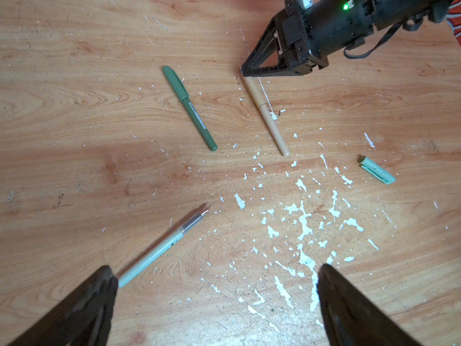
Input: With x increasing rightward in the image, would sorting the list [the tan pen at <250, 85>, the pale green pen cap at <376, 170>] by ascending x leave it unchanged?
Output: yes
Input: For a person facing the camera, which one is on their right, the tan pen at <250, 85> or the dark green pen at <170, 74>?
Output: the dark green pen
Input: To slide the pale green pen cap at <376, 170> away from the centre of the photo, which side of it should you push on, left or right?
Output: left
